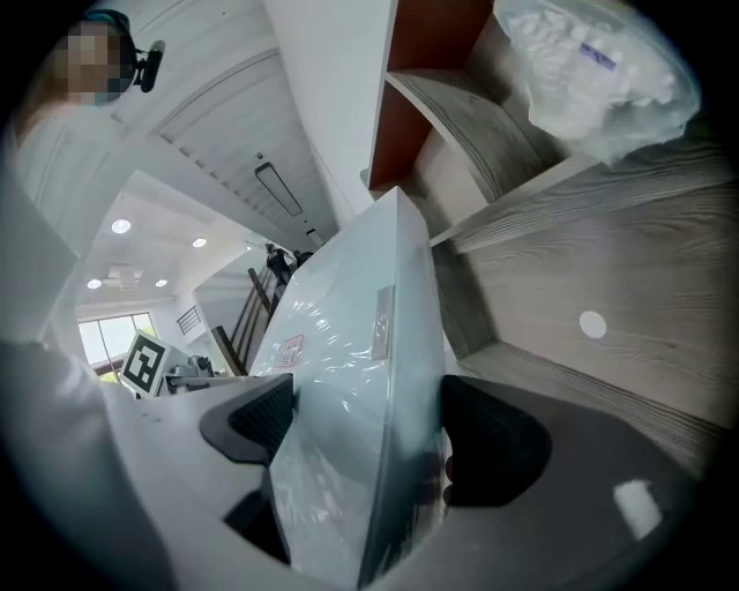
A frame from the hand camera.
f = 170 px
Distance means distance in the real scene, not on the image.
The distance separating pixel (268, 200) and pixel (214, 305) is roughly 201 cm.
The distance separating pixel (267, 148) and pixel (419, 163) is roughly 201 cm.
The distance separating pixel (253, 318) and pixel (329, 137) is roughly 368 cm.
The range from the camera to pixel (267, 148) is 138 cm.
Pixel (214, 305) lies at roughly 244 cm from the camera.
